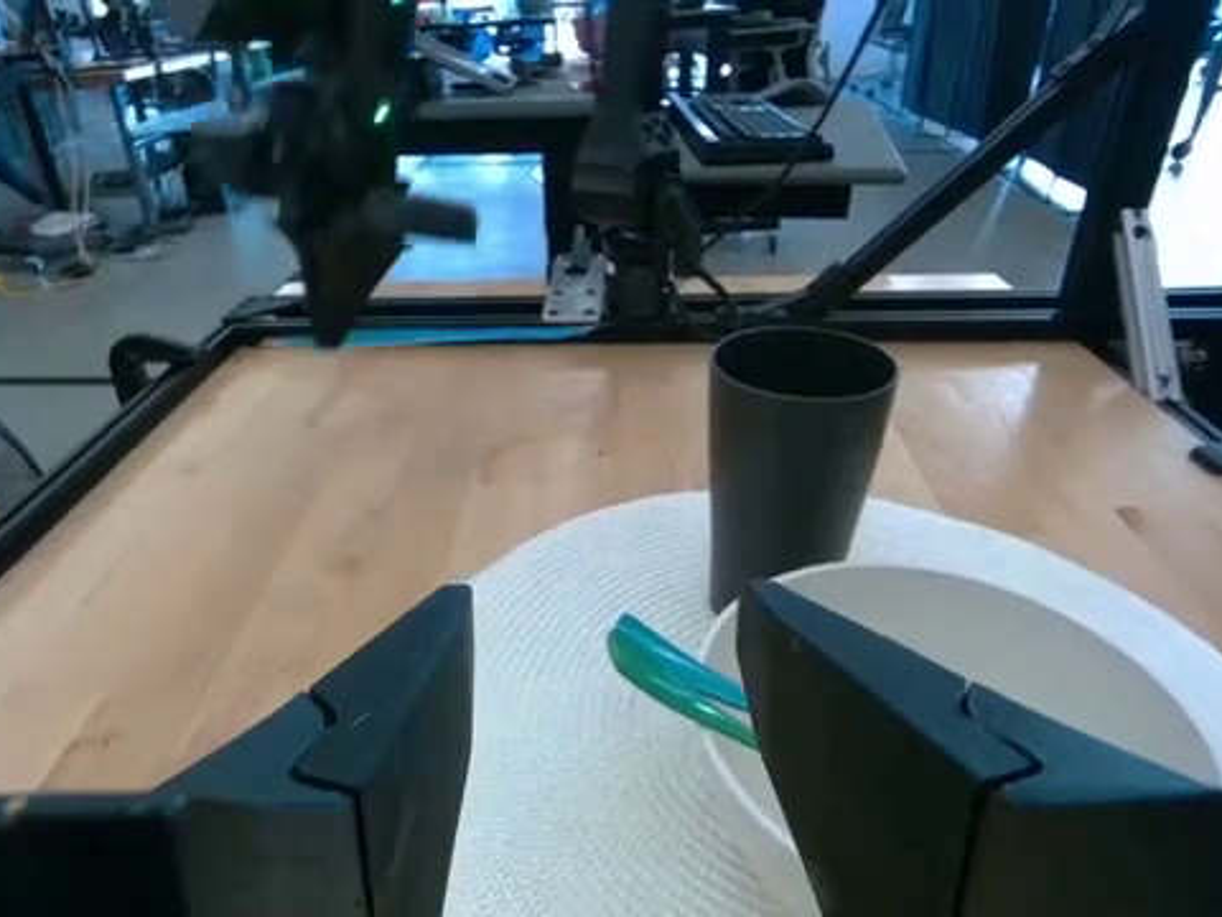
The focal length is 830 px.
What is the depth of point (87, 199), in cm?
434.6
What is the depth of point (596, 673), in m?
0.37
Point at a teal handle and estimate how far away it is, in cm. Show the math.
Pixel: (645, 671)
Endpoints: (610, 642), (739, 742)
Apparent span = √((739 - 610)² + (742 - 642)²) = 163 px
True span ≈ 5.3 cm
Depth = focal length · true span / apparent span = 830 · 5.3 / 163 = 27.0 cm
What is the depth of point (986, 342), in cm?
67.4
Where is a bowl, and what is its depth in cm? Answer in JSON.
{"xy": [978, 627], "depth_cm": 31.2}
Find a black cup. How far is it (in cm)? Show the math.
Pixel: (826, 403)
Endpoints: (711, 468), (871, 468)
Apparent span = 871 - 711 = 160 px
True span ≈ 6.4 cm
Depth = focal length · true span / apparent span = 830 · 6.4 / 160 = 33.2 cm
